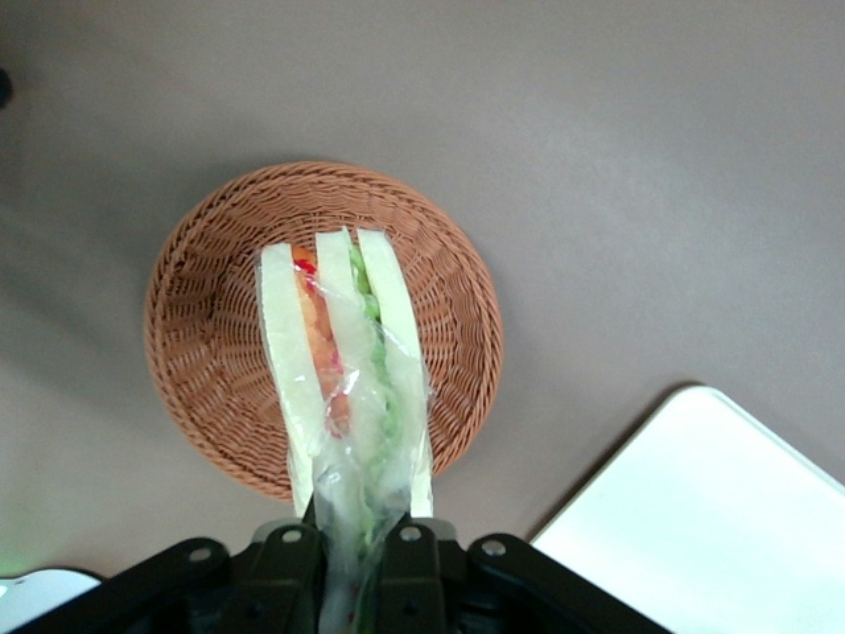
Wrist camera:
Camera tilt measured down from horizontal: 75°
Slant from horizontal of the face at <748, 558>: 0°
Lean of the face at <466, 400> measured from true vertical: 30°
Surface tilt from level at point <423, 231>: 60°
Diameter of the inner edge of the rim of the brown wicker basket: 0.267 meters
